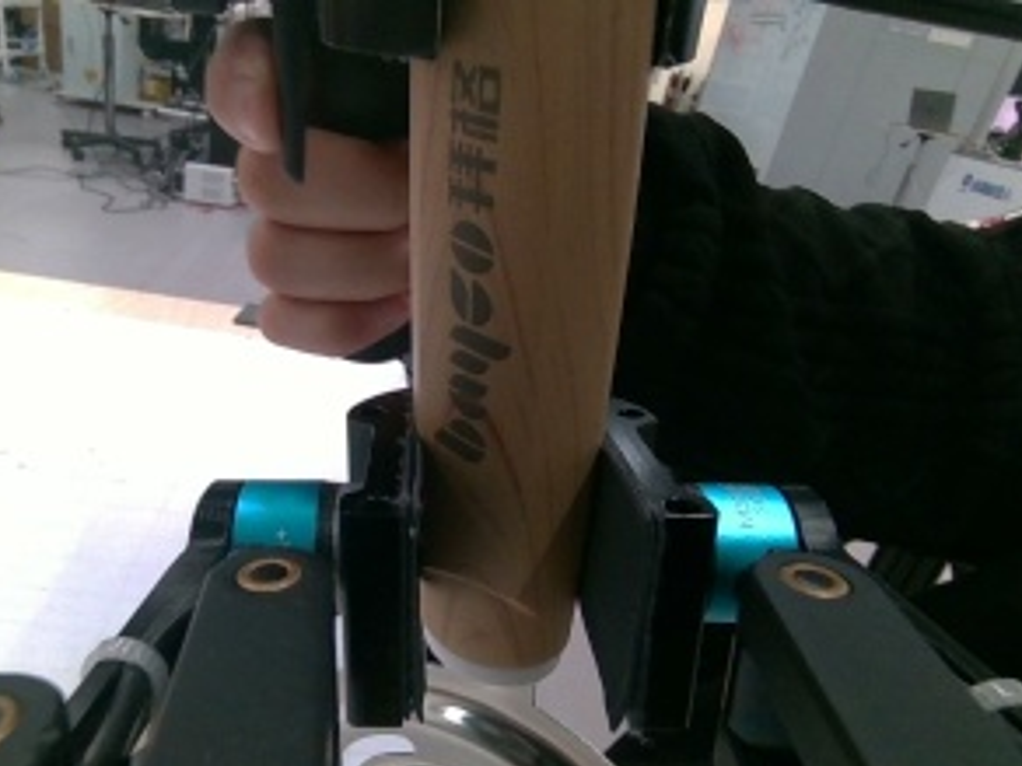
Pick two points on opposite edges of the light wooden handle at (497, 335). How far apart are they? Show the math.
Real span ≈ 2.3 cm
Endpoints: (414, 335), (617, 335)
Span in pixels = 617 − 414 = 203 px
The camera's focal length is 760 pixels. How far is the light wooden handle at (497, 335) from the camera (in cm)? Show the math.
Depth = focal length × real span / span in pixels = 760 × 2.3 / 203 = 8.6 cm
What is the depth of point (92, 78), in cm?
361.2
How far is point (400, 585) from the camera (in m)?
0.080
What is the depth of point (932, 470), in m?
0.296
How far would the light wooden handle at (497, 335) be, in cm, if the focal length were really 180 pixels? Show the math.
Depth = focal length × real span / span in pixels = 180 × 2.3 / 203 = 2.0 cm
